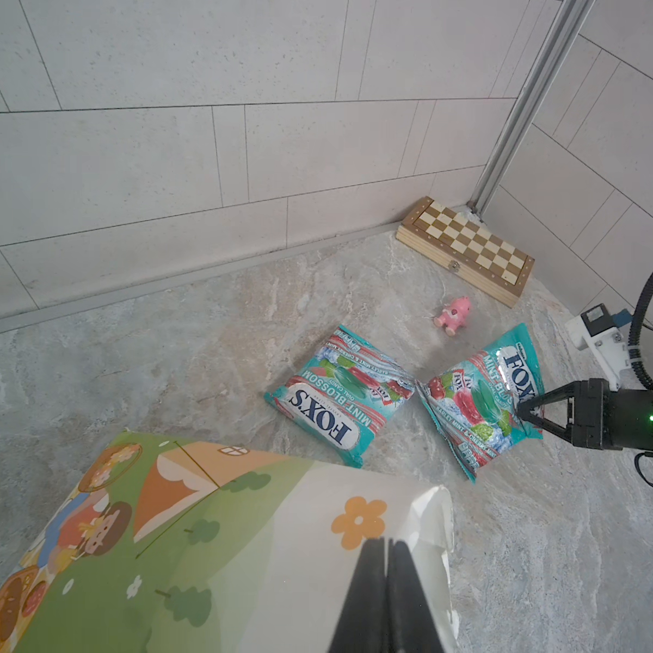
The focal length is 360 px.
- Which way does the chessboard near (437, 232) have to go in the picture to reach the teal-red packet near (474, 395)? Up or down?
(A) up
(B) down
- (B)
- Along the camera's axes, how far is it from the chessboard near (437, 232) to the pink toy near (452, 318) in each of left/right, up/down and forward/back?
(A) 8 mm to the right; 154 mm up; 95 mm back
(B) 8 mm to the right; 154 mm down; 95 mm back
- (B)
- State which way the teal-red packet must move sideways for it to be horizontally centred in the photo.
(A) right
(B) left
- (B)
